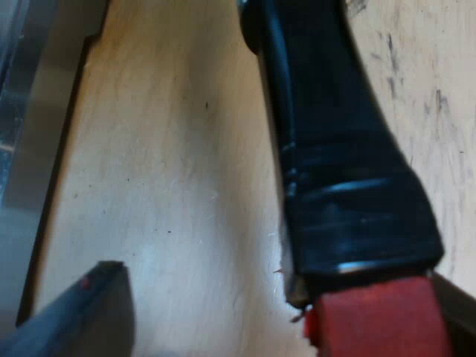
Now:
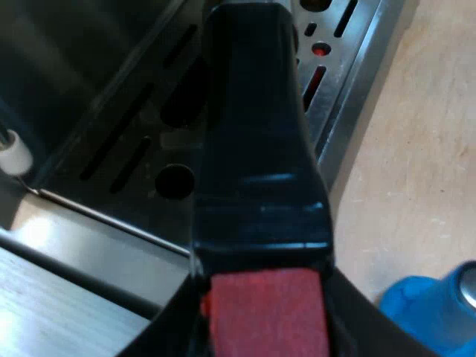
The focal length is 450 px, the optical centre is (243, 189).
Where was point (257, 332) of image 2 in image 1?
moved
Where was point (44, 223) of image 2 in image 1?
out of view
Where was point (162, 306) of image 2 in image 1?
on the gripper
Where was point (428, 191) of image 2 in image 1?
[153, 238]
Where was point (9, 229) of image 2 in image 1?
out of view
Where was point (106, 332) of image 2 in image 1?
out of view
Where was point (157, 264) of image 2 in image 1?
out of view
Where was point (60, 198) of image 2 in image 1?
out of view
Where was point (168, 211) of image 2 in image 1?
out of view
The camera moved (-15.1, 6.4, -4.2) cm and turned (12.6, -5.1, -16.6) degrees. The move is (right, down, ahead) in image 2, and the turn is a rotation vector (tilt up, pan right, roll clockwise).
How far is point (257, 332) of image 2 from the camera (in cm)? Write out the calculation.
Match in image 1: it moved, so can't triangulate
Depth ~ 7.4 cm
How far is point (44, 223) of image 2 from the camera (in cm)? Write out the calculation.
Match in image 1: out of view, so can't triangulate
Depth ~ 19.9 cm
